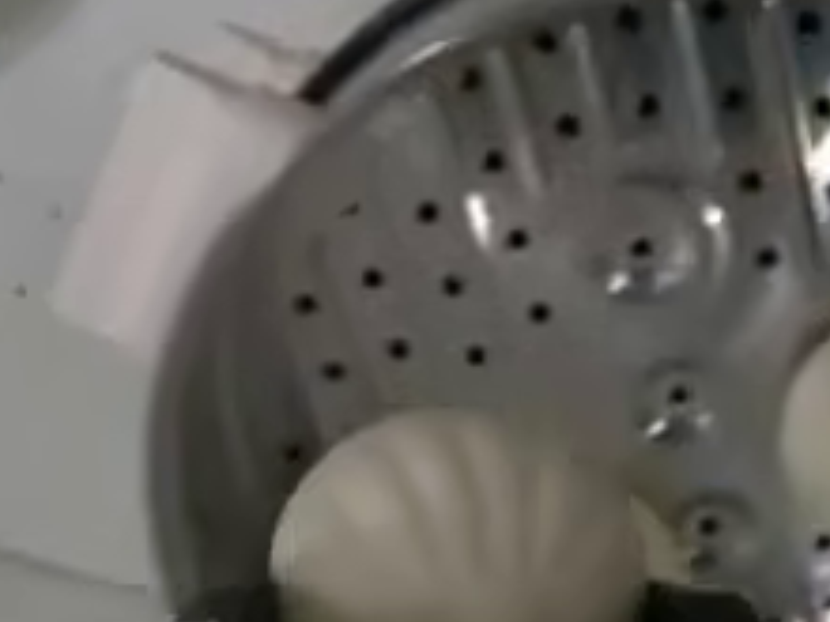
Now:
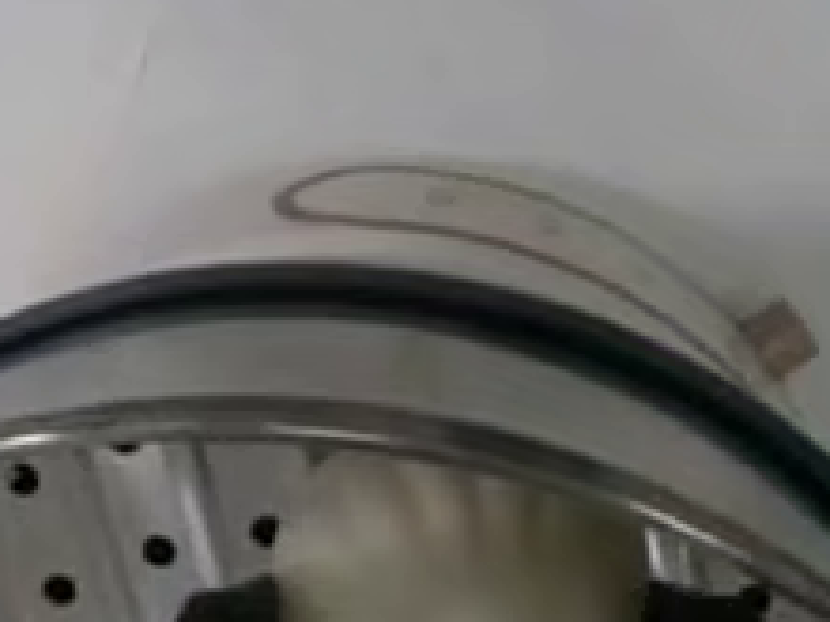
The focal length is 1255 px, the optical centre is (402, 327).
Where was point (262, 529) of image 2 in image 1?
[643, 105]
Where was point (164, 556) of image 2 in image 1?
[571, 131]
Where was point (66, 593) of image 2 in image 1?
[498, 166]
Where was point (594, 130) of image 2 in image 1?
out of view
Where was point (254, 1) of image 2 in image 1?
out of view
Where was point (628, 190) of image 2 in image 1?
out of view
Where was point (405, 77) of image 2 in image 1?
out of view
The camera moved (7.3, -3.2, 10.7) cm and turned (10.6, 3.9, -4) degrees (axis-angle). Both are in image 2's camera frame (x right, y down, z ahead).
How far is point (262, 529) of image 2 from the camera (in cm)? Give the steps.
Match in image 1: (643, 105)
Lens distortion: small
Corrected for the turn = (643, 105) rotated by (-10.6, -3.9, 4) degrees = (559, 354)
Disparity in x = 559 - 262 = 297 px
Pixels from centre = 559 - 402 = 157 px
Depth = (focal length × move right - pixels from centre × move ahead) / disparity = (1255 × 7.3 - 157 × 10.7) / 297 = (9161.5 - 1679.9) / 297 = 7481.6 / 297 = 25.2 cm
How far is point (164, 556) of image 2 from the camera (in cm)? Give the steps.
Match in image 1: (571, 131)
Lens distortion: small
Corrected for the turn = (571, 131) rotated by (-10.6, -3.9, 4) degrees = (488, 374)
Disparity in x = 488 - 164 = 324 px
Pixels from centre = 488 - 402 = 86 px
Depth = (focal length × move right - pixels from centre × move ahead) / disparity = (1255 × 7.3 - 86 × 10.7) / 324 = (9161.5 - 920.2) / 324 = 8241.3 / 324 = 25.4 cm
